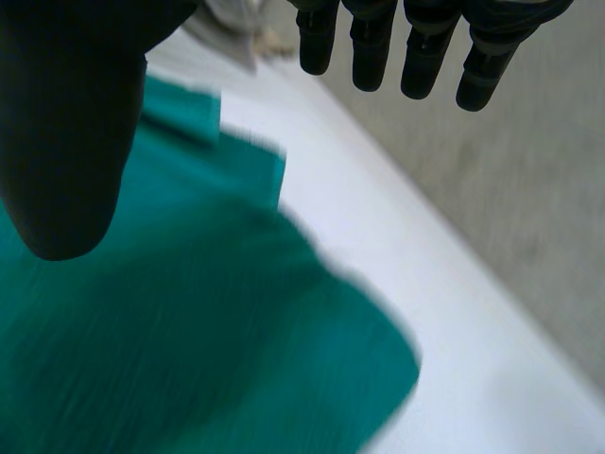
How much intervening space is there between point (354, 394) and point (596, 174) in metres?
0.52

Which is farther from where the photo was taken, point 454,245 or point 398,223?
point 454,245

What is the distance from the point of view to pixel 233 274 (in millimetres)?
226

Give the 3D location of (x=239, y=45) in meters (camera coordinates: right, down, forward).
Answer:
(-0.081, -0.243, 0.507)

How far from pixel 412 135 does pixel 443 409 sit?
0.52m

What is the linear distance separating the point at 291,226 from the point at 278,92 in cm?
30.4

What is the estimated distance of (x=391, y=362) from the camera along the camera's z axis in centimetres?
26.0

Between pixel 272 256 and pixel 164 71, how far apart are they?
0.23 m

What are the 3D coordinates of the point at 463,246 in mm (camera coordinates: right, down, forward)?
(268, 37, 606)

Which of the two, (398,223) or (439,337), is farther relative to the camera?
(398,223)

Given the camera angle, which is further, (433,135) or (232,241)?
(433,135)

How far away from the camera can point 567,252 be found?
54.8 centimetres

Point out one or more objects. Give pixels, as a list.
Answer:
- green cloth [190, 359]

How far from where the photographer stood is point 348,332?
0.790ft

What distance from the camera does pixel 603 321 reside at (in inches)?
20.73

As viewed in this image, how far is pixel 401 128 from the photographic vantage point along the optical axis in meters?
0.69

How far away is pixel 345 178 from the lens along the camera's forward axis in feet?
1.50

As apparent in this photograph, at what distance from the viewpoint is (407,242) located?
0.44 m
